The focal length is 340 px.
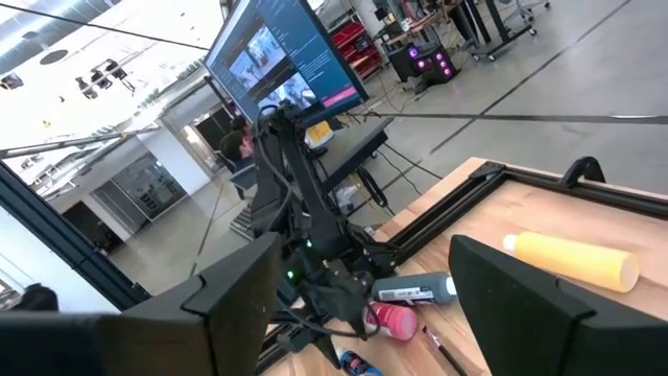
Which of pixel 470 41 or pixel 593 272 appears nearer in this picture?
pixel 593 272

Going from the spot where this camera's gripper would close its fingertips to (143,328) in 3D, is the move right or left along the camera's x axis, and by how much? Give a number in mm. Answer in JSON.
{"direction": "left", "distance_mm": 35}

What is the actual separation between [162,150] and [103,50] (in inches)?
54.91

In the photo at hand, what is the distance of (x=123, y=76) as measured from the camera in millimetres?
4332

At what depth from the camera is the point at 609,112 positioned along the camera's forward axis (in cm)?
213.7

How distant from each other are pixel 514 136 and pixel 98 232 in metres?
5.109

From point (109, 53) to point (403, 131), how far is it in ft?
12.475

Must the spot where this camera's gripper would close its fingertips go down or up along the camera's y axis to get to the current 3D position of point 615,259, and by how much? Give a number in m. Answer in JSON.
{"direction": "down", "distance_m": 0.064}

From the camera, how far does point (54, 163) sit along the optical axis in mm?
4238

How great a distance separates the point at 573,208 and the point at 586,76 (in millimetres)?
2784

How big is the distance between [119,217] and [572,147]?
521.0 cm

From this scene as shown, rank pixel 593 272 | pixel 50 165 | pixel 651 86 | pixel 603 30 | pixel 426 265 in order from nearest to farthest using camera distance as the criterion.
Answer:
pixel 593 272, pixel 426 265, pixel 651 86, pixel 603 30, pixel 50 165

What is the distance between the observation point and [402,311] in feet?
1.751

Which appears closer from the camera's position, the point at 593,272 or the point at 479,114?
the point at 593,272

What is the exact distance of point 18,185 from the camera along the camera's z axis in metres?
0.512

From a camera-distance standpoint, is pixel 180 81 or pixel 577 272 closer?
pixel 577 272

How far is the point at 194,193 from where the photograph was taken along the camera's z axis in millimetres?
5234

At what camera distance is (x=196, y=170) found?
4.997m

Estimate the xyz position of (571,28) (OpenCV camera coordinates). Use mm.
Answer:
(2538, -1717, 3599)

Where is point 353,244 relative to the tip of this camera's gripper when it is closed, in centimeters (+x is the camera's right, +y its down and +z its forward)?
(2.8, 9.2, 57.2)

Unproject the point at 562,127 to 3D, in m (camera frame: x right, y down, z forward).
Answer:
(1.549, -0.418, 2.289)

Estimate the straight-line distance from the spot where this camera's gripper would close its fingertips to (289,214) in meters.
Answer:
0.411

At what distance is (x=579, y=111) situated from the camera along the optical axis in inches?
91.61

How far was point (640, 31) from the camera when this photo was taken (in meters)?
2.714

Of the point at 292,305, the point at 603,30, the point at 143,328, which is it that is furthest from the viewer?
the point at 603,30

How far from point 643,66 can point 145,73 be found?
5119 mm

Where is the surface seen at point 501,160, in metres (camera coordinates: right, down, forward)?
(1.187, -0.207, 2.398)
